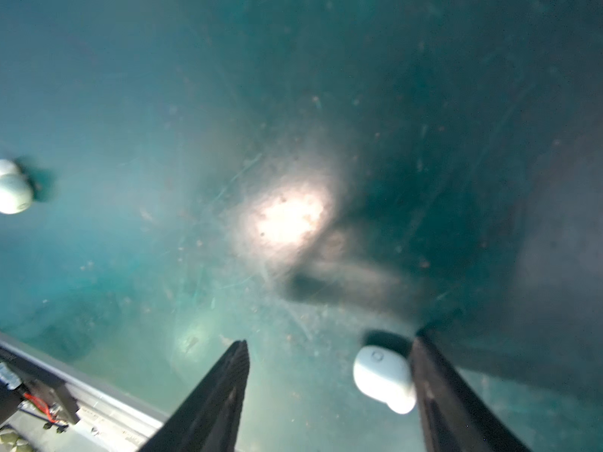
<question>At what distance from the camera does the point at (125, 316) appear?
A) 7.2 inches
B) 1.5 inches
C) 4.3 inches
D) 2.5 inches</question>
<answer>A) 7.2 inches</answer>
<question>Between the point at (125, 316) and the point at (247, 355), how far is it?
A) 9.9 inches
B) 4.6 inches</question>
<answer>B) 4.6 inches</answer>
<question>distance camera the point at (469, 343)
A) 11.1 inches
B) 6.1 inches
C) 20.1 inches
D) 3.4 inches</question>
<answer>D) 3.4 inches</answer>
